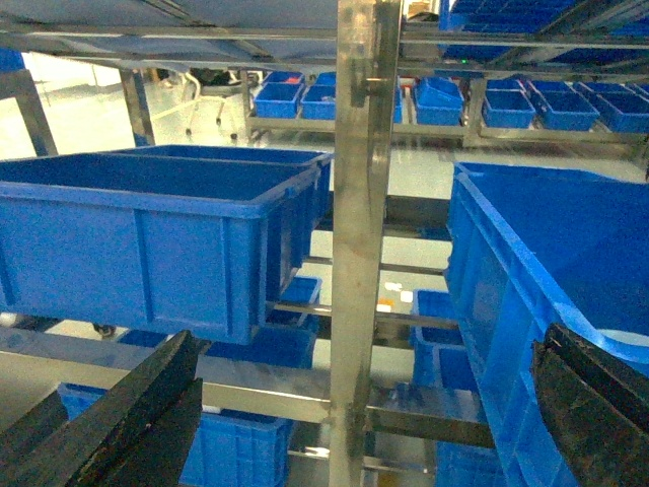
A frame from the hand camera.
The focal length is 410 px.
Checking: how far is the spot at pixel 326,63 from the spot at pixel 115,269? Use centimeters. Leave out the unit.
54.1
Which one is less deep in the scene, the spot at pixel 559,352 or the spot at pixel 326,63?
spot at pixel 559,352
Give the depth of the spot at pixel 156,460 relative to the camera. Use centimeters. Leave out the unit.
8.3
What's the depth of the spot at pixel 594,447 in this frame? Use centimeters. Leave out the unit.
7.9
The spot at pixel 115,269 is how far from the camera? Use centimeters. Leave out the unit.
46.8
